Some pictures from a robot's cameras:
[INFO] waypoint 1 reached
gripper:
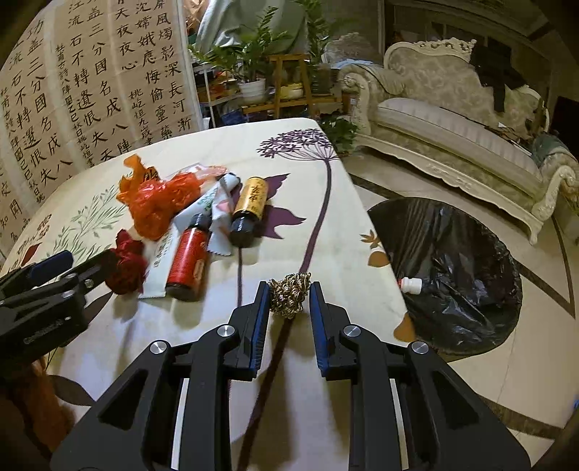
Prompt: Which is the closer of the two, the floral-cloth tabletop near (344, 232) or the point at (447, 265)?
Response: floral-cloth tabletop near (344, 232)

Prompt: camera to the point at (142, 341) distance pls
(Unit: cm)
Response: 11.8

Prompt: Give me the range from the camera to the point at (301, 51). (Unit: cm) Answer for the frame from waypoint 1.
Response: 123.6

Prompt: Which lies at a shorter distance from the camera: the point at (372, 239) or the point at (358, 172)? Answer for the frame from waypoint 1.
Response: point at (372, 239)

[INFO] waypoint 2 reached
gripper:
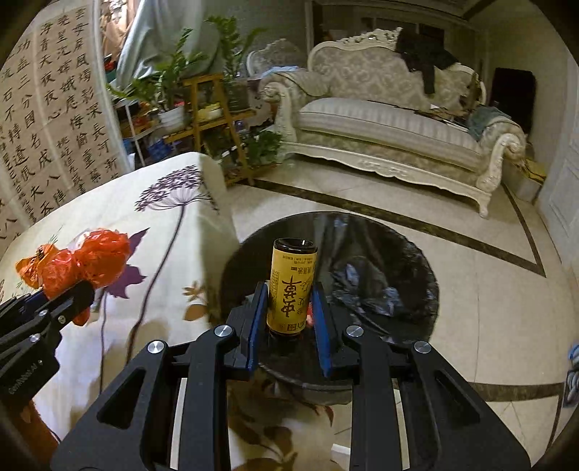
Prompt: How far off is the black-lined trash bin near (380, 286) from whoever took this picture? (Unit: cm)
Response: 32.3

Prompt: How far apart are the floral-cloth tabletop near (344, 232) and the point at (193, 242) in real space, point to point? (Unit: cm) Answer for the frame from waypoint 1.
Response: 11.8

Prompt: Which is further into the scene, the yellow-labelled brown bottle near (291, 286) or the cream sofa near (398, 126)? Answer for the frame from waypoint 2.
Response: cream sofa

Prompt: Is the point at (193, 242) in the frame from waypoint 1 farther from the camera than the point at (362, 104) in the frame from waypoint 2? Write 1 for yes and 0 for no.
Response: 0

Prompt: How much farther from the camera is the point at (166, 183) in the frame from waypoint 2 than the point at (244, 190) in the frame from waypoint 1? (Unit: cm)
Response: 11.3

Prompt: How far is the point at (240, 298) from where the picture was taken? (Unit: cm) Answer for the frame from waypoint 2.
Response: 27.7

